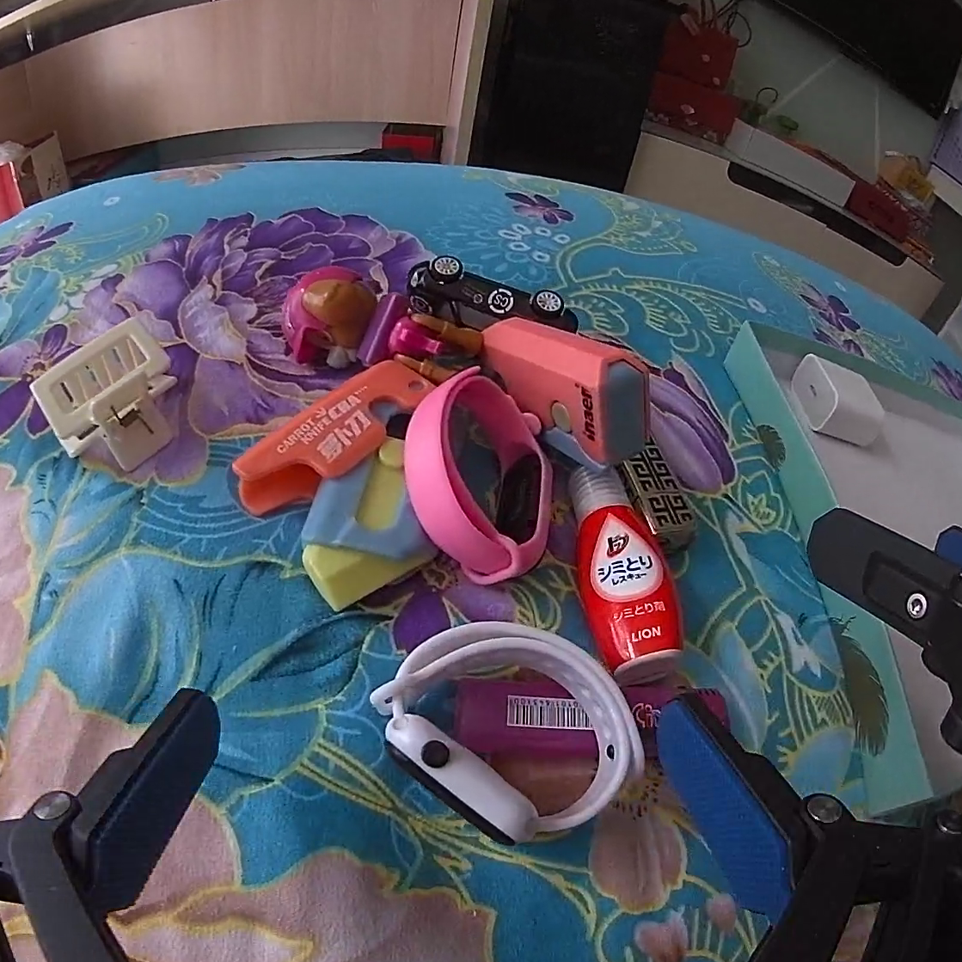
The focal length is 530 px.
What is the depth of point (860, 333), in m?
0.29
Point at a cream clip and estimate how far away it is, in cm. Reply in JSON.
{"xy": [107, 389], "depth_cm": 15.1}
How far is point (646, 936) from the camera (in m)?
0.10
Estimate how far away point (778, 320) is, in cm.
27.3
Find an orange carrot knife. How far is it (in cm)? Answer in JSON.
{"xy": [323, 441], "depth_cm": 15.3}
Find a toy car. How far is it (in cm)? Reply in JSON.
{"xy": [493, 294], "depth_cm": 19.3}
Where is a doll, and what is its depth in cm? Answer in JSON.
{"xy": [329, 310], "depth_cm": 17.2}
